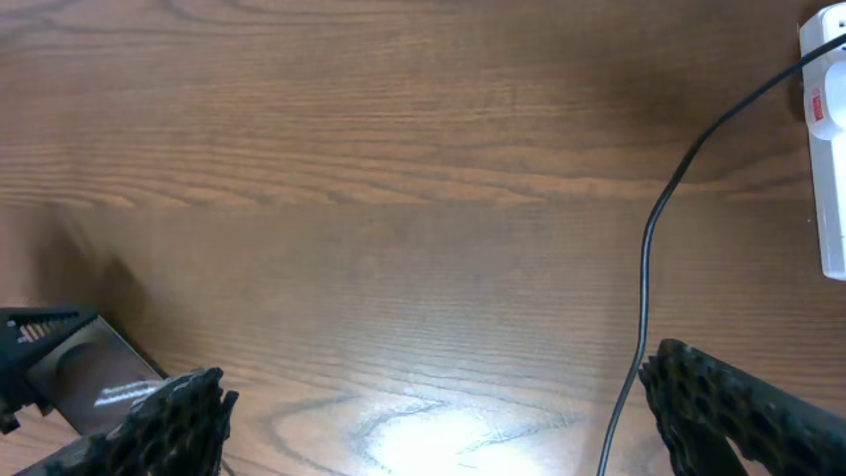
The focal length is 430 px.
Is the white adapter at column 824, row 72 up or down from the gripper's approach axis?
Up.
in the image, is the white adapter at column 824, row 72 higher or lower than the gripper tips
Higher.
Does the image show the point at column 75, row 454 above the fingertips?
No.
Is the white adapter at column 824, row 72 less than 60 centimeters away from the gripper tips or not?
Yes.
